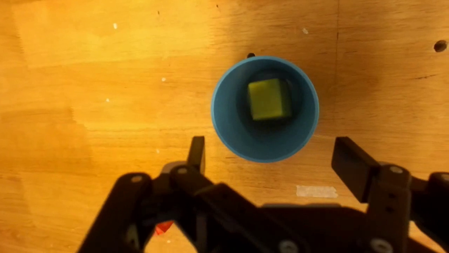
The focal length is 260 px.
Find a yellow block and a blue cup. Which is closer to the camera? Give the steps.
Yellow block: at (266, 100), depth ≈ 23.2 cm
Blue cup: at (224, 116), depth ≈ 20.4 cm
Comparison: 20.4 < 23.2
Closer: blue cup
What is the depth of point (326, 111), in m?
0.25
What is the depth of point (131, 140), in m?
0.32
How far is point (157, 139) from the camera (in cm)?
31.0
